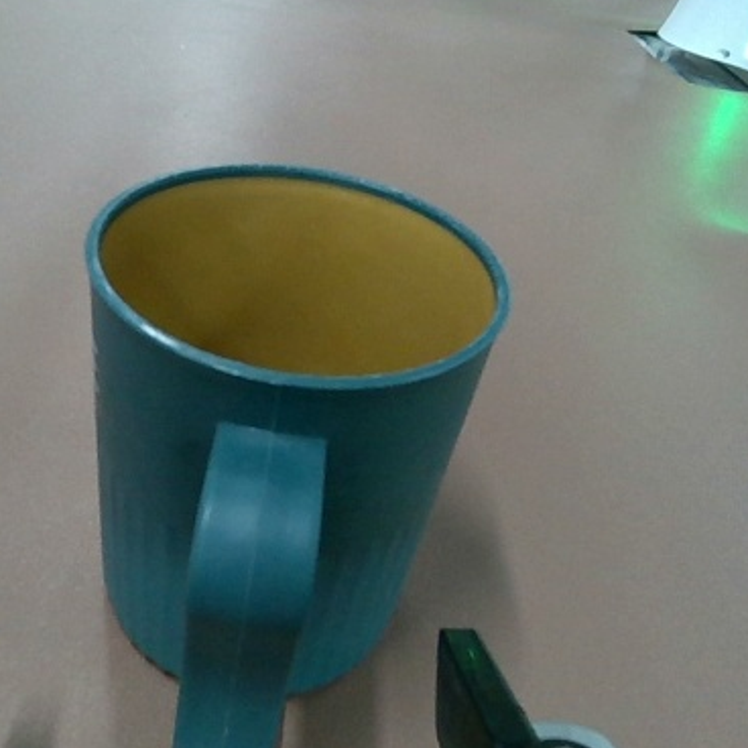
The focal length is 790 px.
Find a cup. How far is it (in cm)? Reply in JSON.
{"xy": [297, 324], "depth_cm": 19.8}
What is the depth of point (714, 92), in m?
0.660
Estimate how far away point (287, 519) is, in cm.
11.4
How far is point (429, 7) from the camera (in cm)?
79.8
